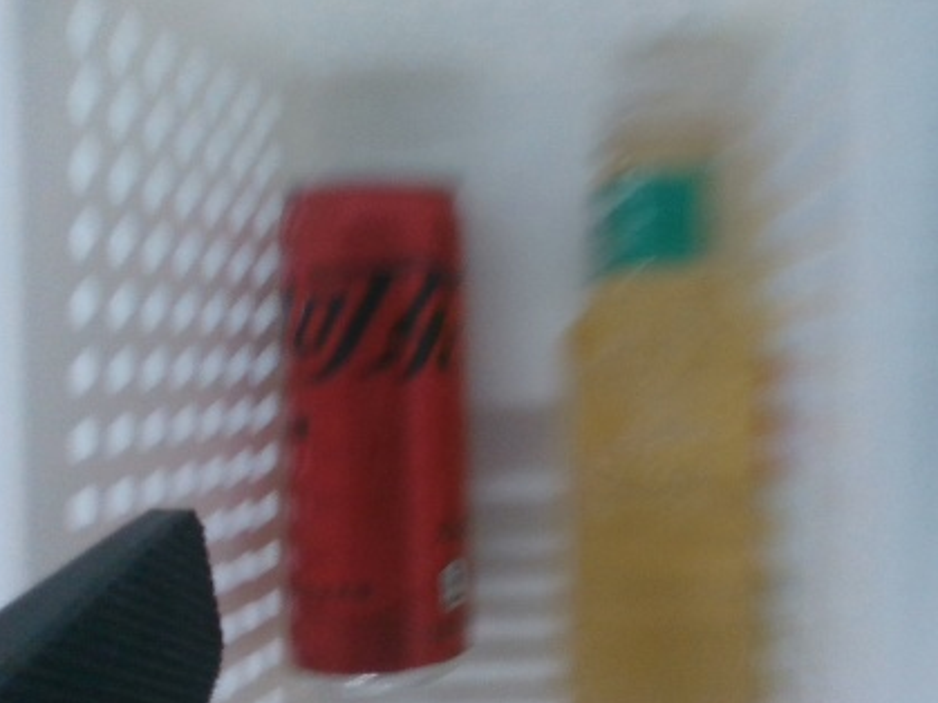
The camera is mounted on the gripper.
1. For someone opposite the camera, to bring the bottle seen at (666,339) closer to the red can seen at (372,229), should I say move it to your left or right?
Right
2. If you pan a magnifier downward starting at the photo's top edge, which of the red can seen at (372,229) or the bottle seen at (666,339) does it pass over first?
The red can
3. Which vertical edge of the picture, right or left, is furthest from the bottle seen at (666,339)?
Left
